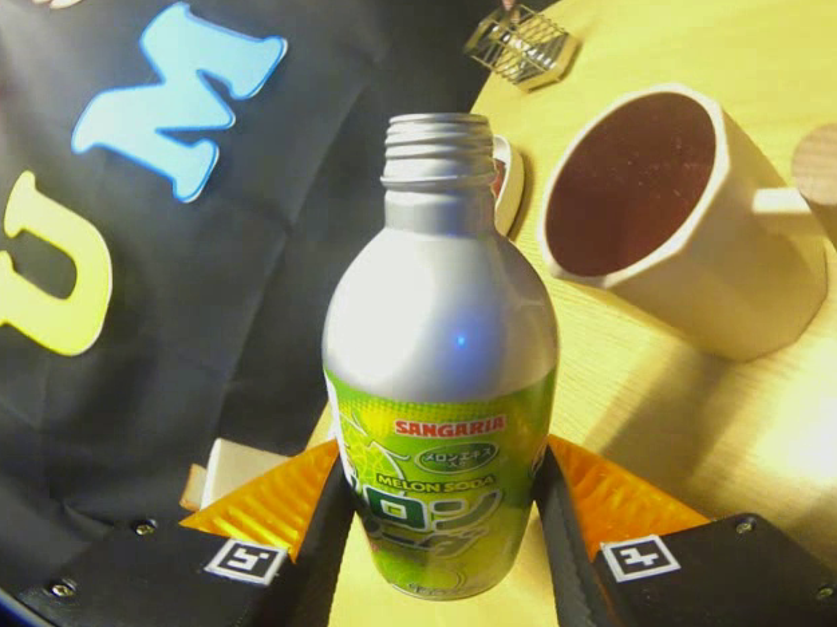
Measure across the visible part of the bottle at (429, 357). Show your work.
Actual size ≈ 5.6 cm
Edges: (323, 357), (557, 357)
Apparent size = 557 − 323 = 234 px
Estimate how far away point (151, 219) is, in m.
0.613
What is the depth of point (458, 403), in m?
0.090
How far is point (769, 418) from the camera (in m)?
0.147
